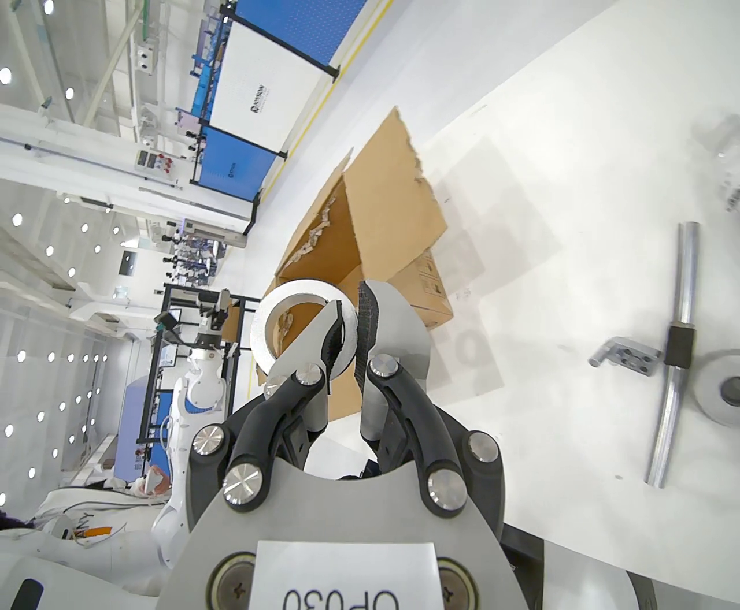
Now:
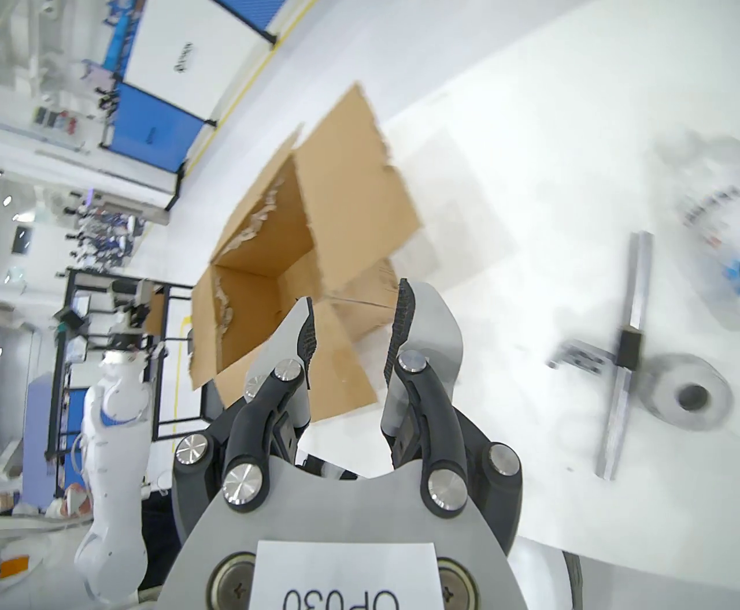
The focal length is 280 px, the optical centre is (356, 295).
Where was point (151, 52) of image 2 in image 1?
[230, 97]
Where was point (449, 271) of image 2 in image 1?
[491, 274]
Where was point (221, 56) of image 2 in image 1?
[289, 94]
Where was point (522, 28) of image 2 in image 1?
[575, 28]
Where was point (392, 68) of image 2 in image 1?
[444, 85]
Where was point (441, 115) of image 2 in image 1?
[481, 126]
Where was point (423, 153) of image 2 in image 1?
[464, 164]
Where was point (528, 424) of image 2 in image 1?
[574, 428]
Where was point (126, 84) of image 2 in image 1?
[211, 126]
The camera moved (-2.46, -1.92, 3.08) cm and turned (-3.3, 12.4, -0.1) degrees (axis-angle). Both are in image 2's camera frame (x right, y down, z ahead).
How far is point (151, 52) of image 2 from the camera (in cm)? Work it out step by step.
In image 1: (230, 97)
Lens distortion: too large to triangulate
Estimated depth ≈ 247.9 cm
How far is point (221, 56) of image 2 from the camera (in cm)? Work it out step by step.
In image 1: (289, 94)
Lens distortion: too large to triangulate
Estimated depth ≈ 258.1 cm
